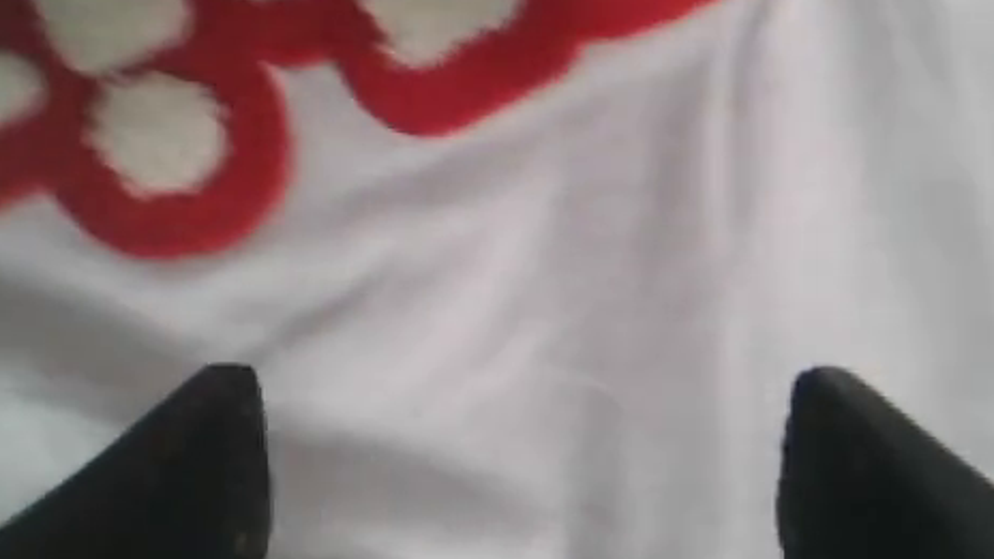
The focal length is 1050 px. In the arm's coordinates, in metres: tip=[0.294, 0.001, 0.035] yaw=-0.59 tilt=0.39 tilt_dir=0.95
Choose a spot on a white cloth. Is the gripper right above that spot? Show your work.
White cloth: at (913, 163)
Spot straight below the gripper: (522, 372)
Gap right in the image ≈ 0.062 m
Gap up in the image ≈ 0.034 m
Image right, in the arm's axes = (cos(yaw), sin(yaw)) = (cos(-0.59), sin(-0.59)) = (0.831, -0.556)
Image up, in the arm's axes = (-sin(yaw), cos(yaw)) = (0.556, 0.831)
Move = gap right × image right + gap up × image up = 0.062 × (0.831, -0.556) + 0.034 × (0.556, 0.831) = (0.070, -0.006) m
New position = tip + move = (0.294, 0.001) + (0.070, -0.006) = (0.364, -0.005) m
Distance to move = √(0.070² + (-0.006)²) = 0.070 m
Lined up (within 0.02 m)? 0.070 ≥ 0.02, so no
